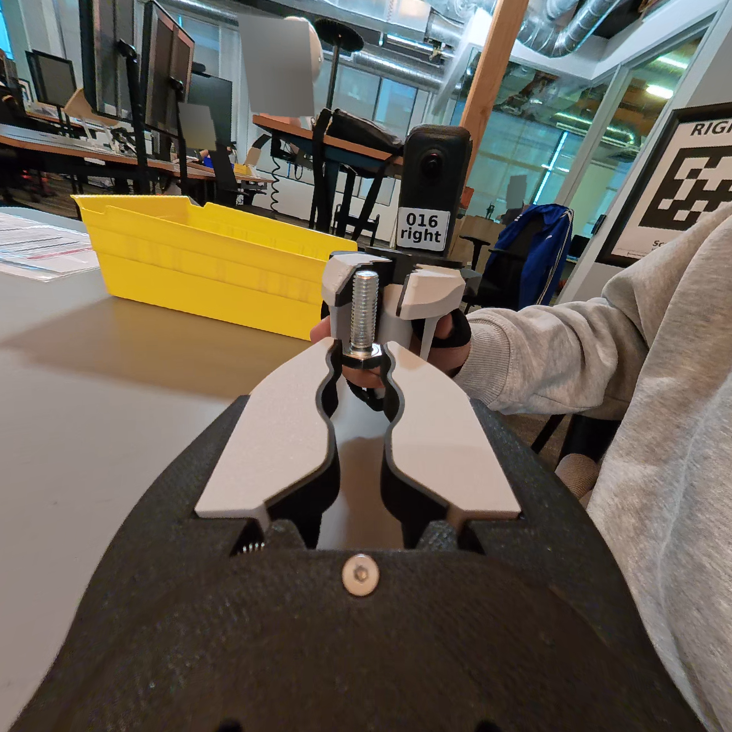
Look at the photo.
Tell me which of the grey sleeve located at <554, 356> and the grey table located at <99, 396> sits nearer to the lens.
A. the grey sleeve B. the grey table
=> B
In this picture, how far from the camera is the yellow bin located at <198, 269>?
A. 13 cm B. 21 cm C. 34 cm
=> C
Please tell me the depth of the bolt located at <364, 309> as seen from the camera.
A. 12 cm B. 6 cm C. 22 cm D. 41 cm
=> A
Determine whether the point at <703, 630> is located at a distance greater than 12 cm from the camera.
A. Yes B. No
=> A
